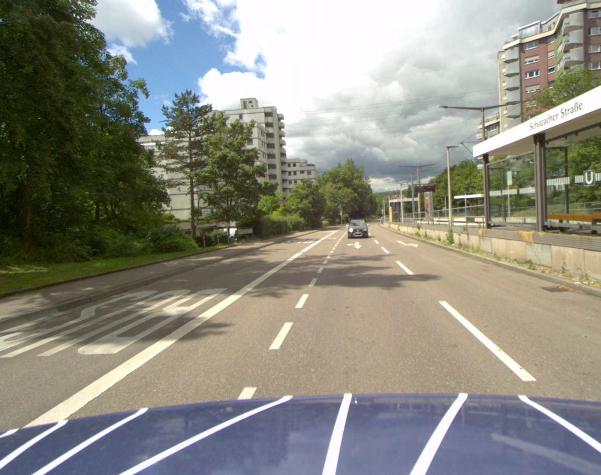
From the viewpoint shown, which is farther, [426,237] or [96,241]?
[426,237]

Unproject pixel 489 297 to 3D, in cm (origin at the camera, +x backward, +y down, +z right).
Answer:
(-640, 120, 382)

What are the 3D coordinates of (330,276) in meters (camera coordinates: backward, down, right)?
(-9.93, 1.13, 0.95)

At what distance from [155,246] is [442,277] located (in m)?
16.1

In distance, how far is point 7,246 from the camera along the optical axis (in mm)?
14825

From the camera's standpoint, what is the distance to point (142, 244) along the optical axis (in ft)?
68.6

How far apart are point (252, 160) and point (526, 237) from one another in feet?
70.2

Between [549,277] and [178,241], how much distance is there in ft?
59.6

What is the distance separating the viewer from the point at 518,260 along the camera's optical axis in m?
9.27

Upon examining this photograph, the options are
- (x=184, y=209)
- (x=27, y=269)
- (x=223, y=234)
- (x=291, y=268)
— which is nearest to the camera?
(x=291, y=268)

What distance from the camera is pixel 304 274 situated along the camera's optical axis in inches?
427

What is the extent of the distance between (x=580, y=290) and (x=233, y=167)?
73.9 feet

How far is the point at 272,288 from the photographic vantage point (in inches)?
349

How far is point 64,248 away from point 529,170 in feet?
184

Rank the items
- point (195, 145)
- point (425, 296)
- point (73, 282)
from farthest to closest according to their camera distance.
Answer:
point (195, 145) > point (73, 282) > point (425, 296)

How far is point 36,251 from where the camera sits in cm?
1559

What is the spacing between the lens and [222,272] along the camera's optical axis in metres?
12.1

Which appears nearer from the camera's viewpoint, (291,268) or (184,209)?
(291,268)

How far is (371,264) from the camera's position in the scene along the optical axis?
39.4 feet

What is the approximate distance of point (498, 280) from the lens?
7.88 metres

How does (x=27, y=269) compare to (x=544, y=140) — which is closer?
(x=544, y=140)

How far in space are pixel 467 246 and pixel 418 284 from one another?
22.1ft

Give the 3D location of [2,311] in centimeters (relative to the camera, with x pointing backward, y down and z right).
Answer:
(-755, 141, -563)
